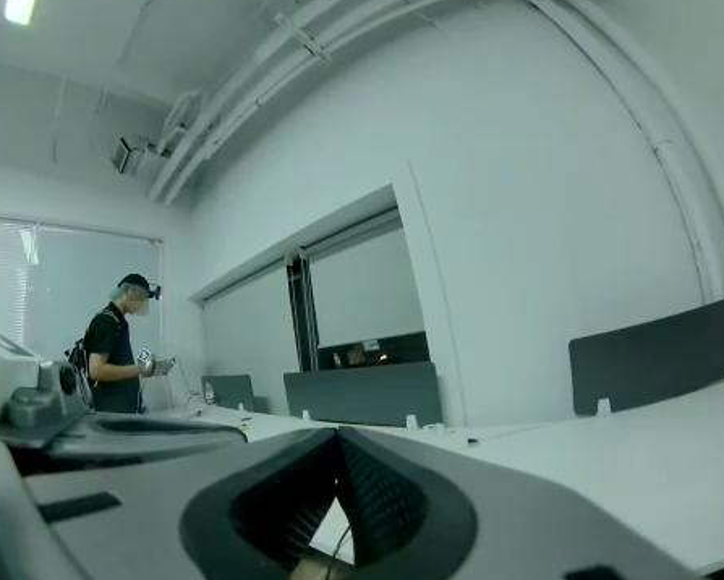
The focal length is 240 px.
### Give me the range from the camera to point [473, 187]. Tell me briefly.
0.88 m.

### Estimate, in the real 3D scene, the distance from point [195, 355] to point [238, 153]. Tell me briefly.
Approximately 1.84 m.

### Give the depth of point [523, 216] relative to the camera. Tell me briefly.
About 0.79 m from the camera.

